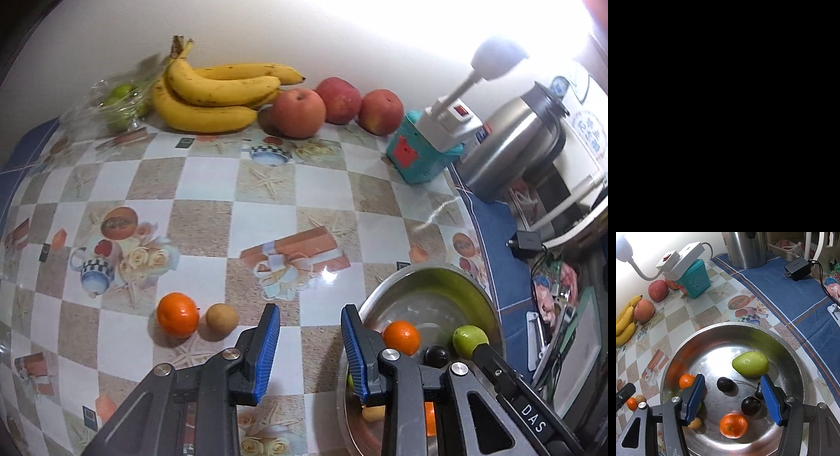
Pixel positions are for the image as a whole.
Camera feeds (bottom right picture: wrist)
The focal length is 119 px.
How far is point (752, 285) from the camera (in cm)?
27.0
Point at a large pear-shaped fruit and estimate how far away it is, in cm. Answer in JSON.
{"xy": [750, 364], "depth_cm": 16.3}
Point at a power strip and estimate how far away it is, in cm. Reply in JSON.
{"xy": [683, 261], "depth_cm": 19.0}
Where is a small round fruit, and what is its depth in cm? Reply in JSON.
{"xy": [695, 423], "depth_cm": 15.5}
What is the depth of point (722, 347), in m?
0.215
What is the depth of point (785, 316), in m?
0.217
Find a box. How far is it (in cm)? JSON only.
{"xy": [695, 280], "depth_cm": 25.2}
